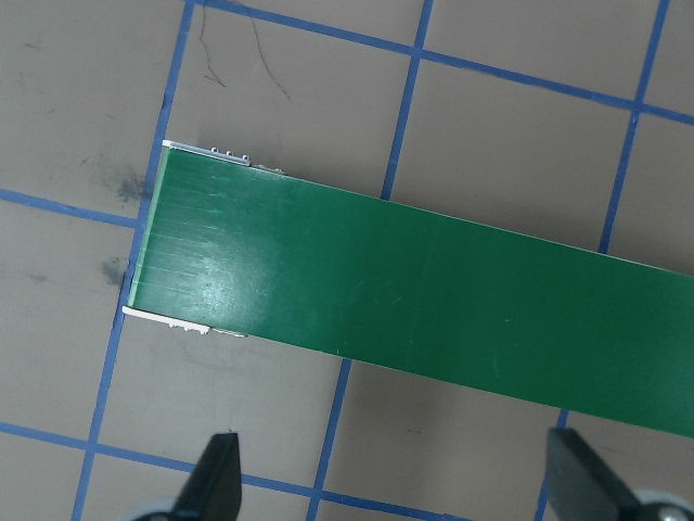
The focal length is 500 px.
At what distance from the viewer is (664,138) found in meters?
0.541

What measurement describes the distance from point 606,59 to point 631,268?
235 mm

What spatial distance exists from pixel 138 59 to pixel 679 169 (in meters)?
0.588

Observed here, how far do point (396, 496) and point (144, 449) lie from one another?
27.1 cm

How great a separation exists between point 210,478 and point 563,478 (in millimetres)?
91

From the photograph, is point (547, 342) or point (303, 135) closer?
point (547, 342)

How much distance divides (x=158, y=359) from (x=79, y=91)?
290mm

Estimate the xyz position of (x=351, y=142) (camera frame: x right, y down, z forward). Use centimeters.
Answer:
(-0.1, -12.1, 52.9)

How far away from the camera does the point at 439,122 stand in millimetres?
531

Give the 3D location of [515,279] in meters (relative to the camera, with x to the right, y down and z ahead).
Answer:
(0.149, 0.020, 0.461)

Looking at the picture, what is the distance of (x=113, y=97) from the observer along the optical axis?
51.8 cm

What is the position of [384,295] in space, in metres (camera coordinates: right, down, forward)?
(0.028, 0.035, 0.458)

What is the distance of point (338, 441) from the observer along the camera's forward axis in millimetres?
533

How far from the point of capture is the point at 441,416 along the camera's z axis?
536 millimetres

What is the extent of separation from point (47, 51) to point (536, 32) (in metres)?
0.512

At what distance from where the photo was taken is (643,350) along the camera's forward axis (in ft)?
1.536

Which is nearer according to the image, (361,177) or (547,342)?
(547,342)

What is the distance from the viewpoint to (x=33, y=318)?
519mm

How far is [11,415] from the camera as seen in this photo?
519 mm

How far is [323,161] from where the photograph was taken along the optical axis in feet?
1.732
